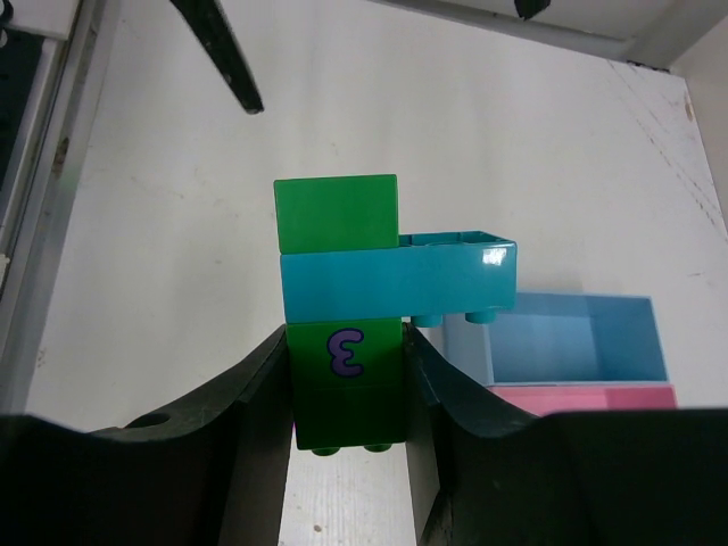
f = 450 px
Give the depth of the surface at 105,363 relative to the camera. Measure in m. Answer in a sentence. Seen from the camera, the surface at 105,363 lies at a depth of 0.328 metres.
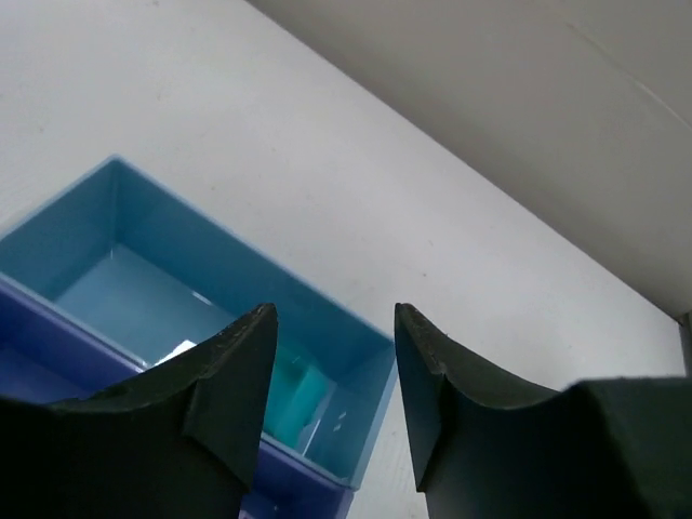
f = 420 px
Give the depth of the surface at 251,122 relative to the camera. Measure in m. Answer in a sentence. Seen from the camera, the surface at 251,122 lies at a depth of 0.347 metres.
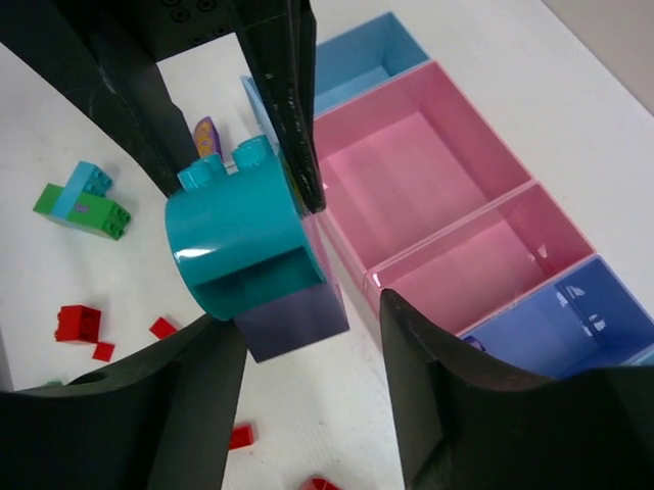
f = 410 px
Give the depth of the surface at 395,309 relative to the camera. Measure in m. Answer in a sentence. Seen from the camera, the surface at 395,309 lies at a depth of 0.118 metres.
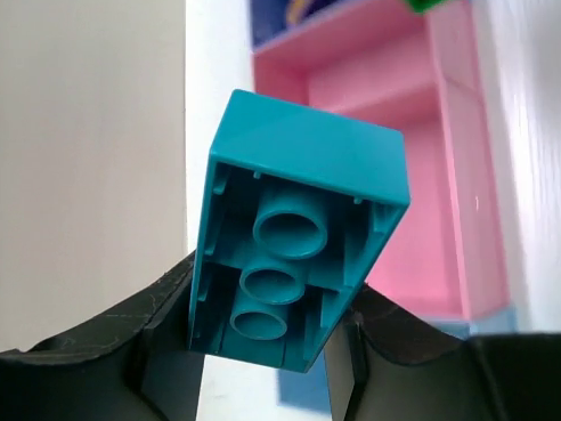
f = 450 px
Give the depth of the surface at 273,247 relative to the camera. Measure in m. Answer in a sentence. Seen from the camera, the surface at 273,247 lies at a depth of 0.086 metres.
